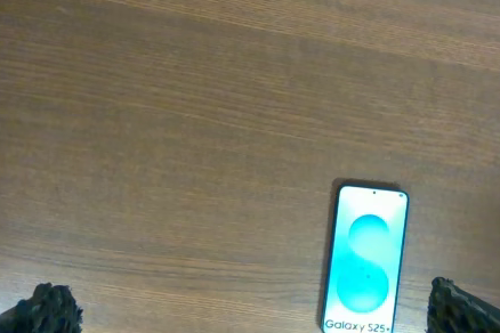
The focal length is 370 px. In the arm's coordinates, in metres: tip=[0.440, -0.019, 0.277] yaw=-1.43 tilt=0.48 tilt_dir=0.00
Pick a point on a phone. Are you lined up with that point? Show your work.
Phone: pixel (370, 209)
Where the gripper would land: (232, 213)
Error right in the image ≈ 0.141 m
Error up in the image ≈ 0.005 m
Image right, in the arm's axes = (cos(yaw), sin(yaw)) = (cos(-1.43), sin(-1.43)) = (0.140, -0.990)
Image up, in the arm's axes = (-sin(yaw), cos(yaw)) = (0.990, 0.140)
Move = error right × image right + error up × image up = 0.141 × (0.140, -0.990) + 0.005 × (0.990, 0.140) = (0.025, -0.139) m
Target = tip + move = (0.440, -0.019) + (0.025, -0.139) = (0.465, -0.158) m
Distance to move = √(0.025² + (-0.139)²) = 0.141 m
Lined up (within 0.02 m)? 0.141 ≥ 0.02, so no
